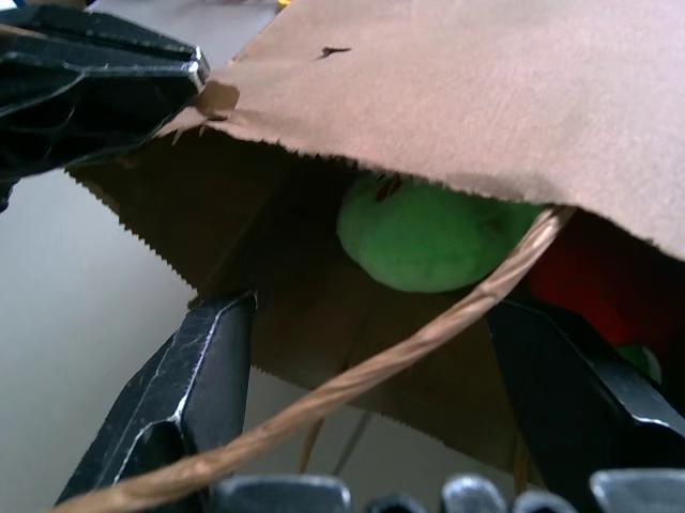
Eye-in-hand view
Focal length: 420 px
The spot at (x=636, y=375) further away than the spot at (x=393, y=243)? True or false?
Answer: False.
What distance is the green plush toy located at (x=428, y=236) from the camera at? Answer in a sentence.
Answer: Its depth is about 15.4 centimeters.
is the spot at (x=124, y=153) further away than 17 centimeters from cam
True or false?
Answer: False.
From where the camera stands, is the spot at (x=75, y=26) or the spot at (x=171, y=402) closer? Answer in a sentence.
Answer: The spot at (x=171, y=402) is in front.
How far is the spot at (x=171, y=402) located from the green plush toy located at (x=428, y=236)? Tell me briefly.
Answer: approx 11.3 centimeters
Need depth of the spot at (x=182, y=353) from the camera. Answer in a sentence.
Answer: I'd estimate 6.9 centimeters.
